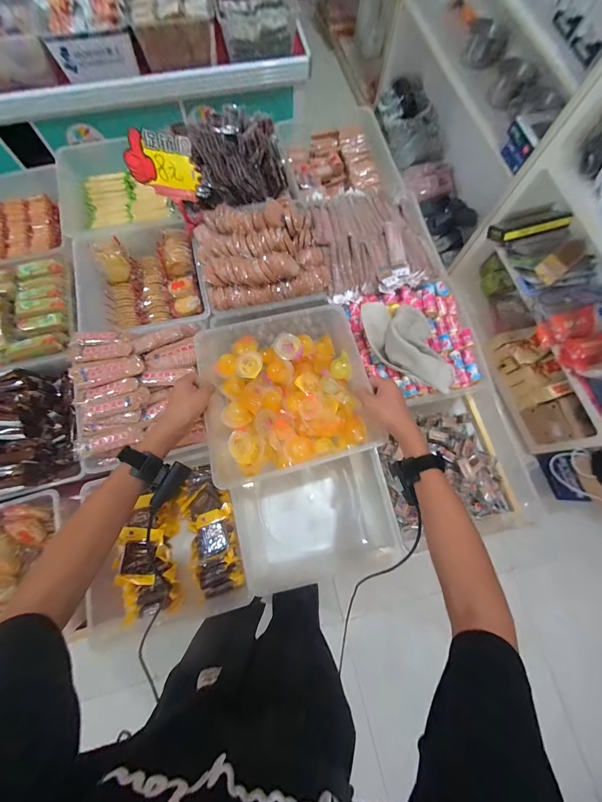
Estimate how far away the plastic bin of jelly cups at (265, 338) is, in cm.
57.4
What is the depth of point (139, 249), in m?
0.694
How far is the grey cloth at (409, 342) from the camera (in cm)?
65.2
